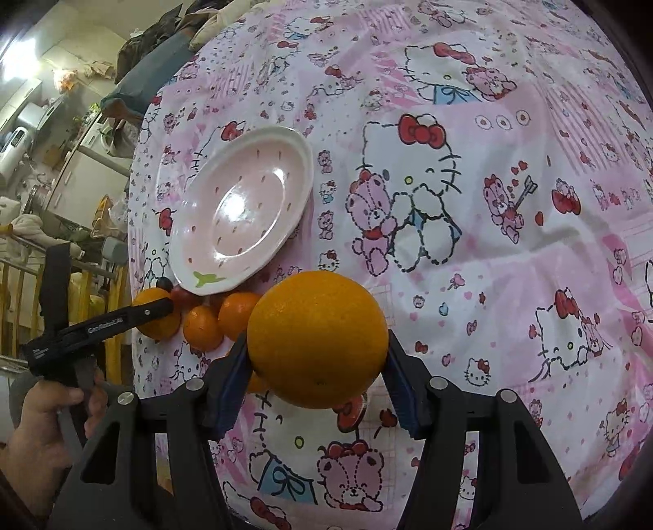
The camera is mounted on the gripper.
### quick q: the spot at [361, 277] farther from cam than the spot at [243, 269]? (yes/no)
no

### How far from the camera would you say the spot at [183, 171] is? I need it in mm. Answer in a sentence.
The image puts the spot at [183, 171] at a depth of 323 millimeters.

### Judging from the image, how far is the spot at [293, 345] from the spot at [361, 277]? I need it in mm. Answer in a sentence.
The distance separating the spot at [293, 345] and the spot at [361, 277] is roughly 101 millimeters.

### Work out how far the spot at [251, 271] is from the camera's viewpoint. I need it in mm. Answer in a sentence.
The spot at [251, 271] appears at a camera distance of 191 millimeters.

